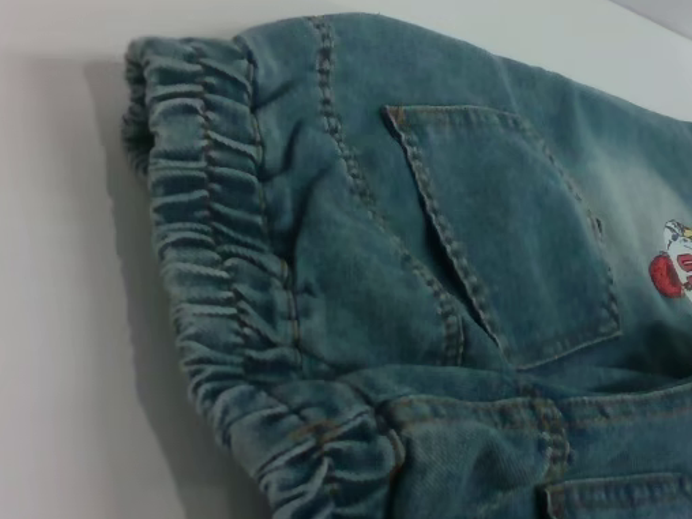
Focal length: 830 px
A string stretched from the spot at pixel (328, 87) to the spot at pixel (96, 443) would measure 17.9 cm.
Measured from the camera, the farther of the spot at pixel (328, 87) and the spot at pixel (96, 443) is the spot at pixel (328, 87).
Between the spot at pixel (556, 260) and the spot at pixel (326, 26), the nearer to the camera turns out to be the spot at pixel (326, 26).
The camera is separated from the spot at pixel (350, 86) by 36.2 cm.
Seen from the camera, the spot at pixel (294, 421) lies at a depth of 25.5 cm.
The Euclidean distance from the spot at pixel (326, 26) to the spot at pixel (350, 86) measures 2.7 cm.
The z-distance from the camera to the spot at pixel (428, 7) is 46.6 cm.
